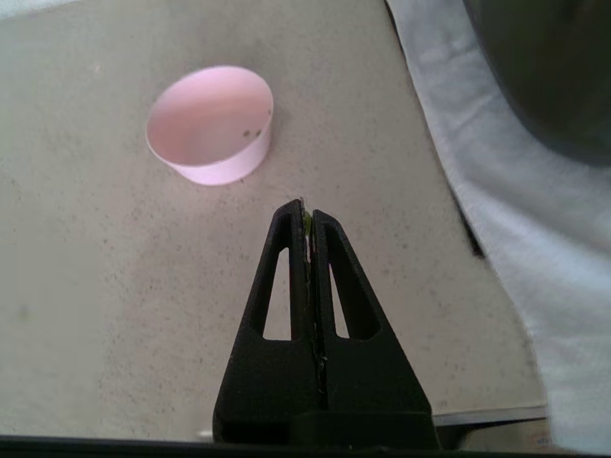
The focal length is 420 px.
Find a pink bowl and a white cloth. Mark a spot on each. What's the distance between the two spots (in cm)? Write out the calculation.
Pink bowl: at (212, 112), depth ≈ 42.7 cm
White cloth: at (568, 218), depth ≈ 29.4 cm
Difference in the image plane ≈ 29.5 cm
Depth difference = 42.7 - 29.4 = 13.3 cm
Straight-line distance = √(difference in the image plane² + depth difference²) = √(29.5² + 13.3²) = 32.4 cm
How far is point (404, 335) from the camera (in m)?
0.286
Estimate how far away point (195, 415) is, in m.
0.293
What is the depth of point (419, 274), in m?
0.304
